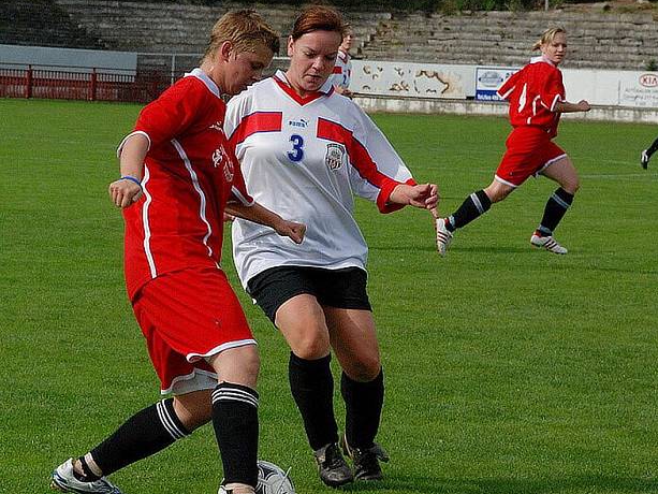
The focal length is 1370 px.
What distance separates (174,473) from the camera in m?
5.65

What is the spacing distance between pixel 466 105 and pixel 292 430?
3785cm

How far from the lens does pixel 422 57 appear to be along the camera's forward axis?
51622mm

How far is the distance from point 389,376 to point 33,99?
1443 inches

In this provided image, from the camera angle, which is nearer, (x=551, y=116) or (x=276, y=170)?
(x=276, y=170)

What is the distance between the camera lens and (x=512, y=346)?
8612 mm

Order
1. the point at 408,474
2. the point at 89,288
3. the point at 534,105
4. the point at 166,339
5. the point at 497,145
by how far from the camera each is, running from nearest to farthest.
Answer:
1. the point at 166,339
2. the point at 408,474
3. the point at 89,288
4. the point at 534,105
5. the point at 497,145

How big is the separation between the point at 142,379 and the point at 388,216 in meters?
9.02

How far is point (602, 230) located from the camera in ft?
49.8

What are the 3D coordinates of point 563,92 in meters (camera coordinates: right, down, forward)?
(2.30, -1.51, 13.42)

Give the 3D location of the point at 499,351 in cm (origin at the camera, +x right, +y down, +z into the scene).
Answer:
(105, 65, 844)

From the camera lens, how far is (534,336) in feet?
29.4

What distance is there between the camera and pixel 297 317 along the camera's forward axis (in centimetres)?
537

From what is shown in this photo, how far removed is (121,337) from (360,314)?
319cm

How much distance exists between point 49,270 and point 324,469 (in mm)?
5910

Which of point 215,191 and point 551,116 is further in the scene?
point 551,116

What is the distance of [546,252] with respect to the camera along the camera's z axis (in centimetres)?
1324

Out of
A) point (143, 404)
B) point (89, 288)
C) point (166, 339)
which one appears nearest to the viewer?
point (166, 339)

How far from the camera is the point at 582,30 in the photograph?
52095mm

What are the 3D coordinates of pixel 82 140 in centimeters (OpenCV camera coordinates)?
(-472, -204, 2609)

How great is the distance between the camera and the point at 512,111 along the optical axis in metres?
13.4

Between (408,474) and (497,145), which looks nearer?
(408,474)

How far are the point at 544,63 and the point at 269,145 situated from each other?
7965 millimetres
